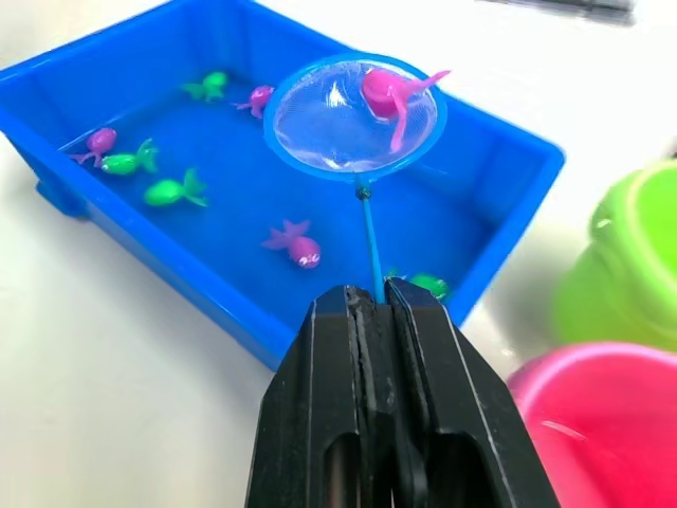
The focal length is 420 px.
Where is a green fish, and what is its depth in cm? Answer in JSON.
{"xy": [165, 193], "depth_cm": 25.7}
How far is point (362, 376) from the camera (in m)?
0.06
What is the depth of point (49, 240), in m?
0.26
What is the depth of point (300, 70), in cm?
18.2
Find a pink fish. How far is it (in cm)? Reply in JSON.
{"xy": [259, 92], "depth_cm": 31.0}
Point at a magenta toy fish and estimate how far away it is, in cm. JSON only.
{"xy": [302, 248], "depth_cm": 23.9}
